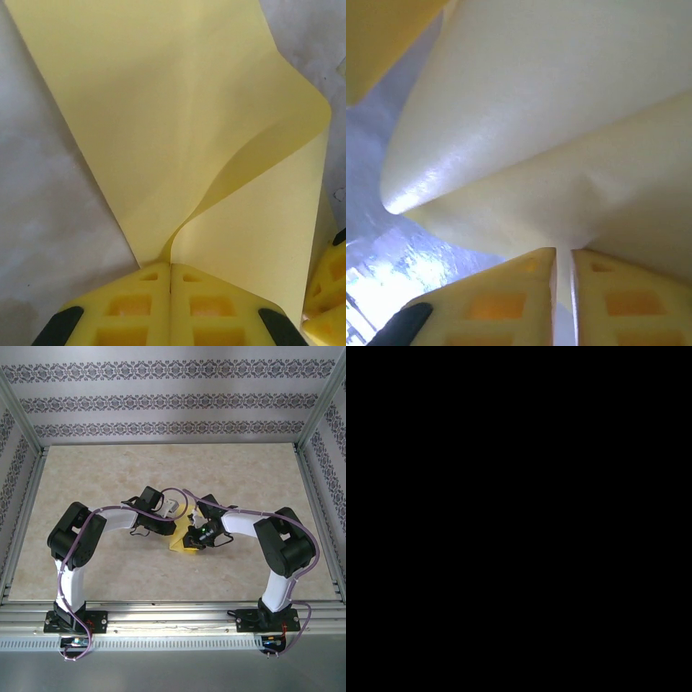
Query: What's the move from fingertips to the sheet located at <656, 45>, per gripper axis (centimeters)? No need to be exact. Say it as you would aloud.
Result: one centimetre to the right, six centimetres up, one centimetre back
